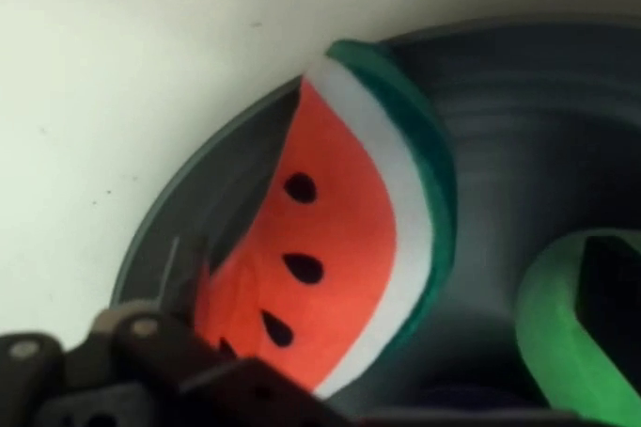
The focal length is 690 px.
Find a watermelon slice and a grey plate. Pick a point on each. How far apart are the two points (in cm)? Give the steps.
Watermelon slice: at (315, 296), depth ≈ 16.6 cm
Grey plate: at (633, 127), depth ≈ 18.3 cm
Gap in the image plane ≈ 9.5 cm
Depth gap = 18.3 − 16.6 = 1.7 cm
Distance = √(gap in the image plane² + depth gap²) = √(9.5² + 1.7²) = 9.7 cm
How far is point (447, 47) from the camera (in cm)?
16.1
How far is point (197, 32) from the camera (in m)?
0.205
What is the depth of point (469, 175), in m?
0.201
